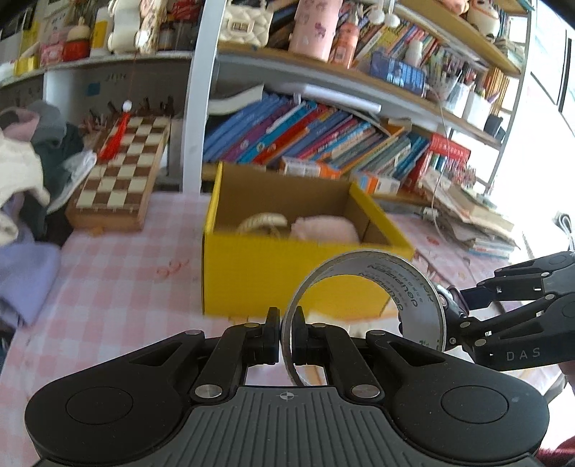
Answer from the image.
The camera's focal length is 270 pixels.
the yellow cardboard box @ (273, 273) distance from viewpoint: 0.275 metres
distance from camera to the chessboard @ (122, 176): 0.393 metres
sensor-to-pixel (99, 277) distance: 0.301 metres
